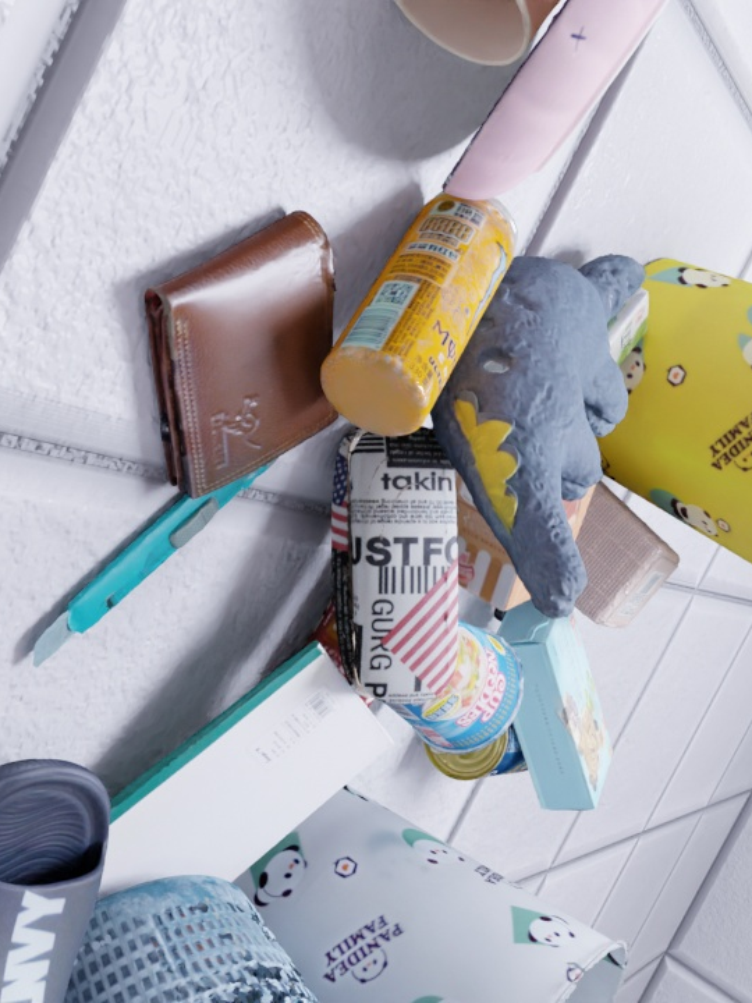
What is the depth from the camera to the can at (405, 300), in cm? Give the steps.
Edges: (481, 200), (357, 427)
Real size across the line of sight ≈ 13.6 cm
Apparent size = √((481 − 357)² + (427 − 200)²) = 259 px
Focal length ≈ 1280 px
Depth = focal length × real size ÷ apparent size = 1280 × 13.6 ÷ 259 = 67.2 cm
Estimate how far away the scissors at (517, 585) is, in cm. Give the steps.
Edges: (593, 484), (495, 609)
Real size across the line of sight ≈ 13.6 cm
Apparent size = √((593 − 495)² + (609 − 484)²) = 159 px
Depth = focal length × real size ÷ apparent size = 1280 × 13.6 ÷ 159 = 109.5 cm
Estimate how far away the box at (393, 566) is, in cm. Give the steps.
Edges: (391, 436), (398, 703)
Real size across the line of sight ≈ 15.8 cm
Apparent size = √((398 − 391)² + (703 − 436)²) = 267 px
Depth = focal length × real size ÷ apparent size = 1280 × 15.8 ÷ 267 = 75.7 cm
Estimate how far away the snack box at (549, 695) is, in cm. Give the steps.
Edges: (529, 601), (584, 811)
Real size across the line of sight ≈ 17.8 cm
Apparent size = √((584 − 529)² + (811 − 601)²) = 217 px
Depth = focal length × real size ÷ apparent size = 1280 × 17.8 ÷ 217 = 105.0 cm
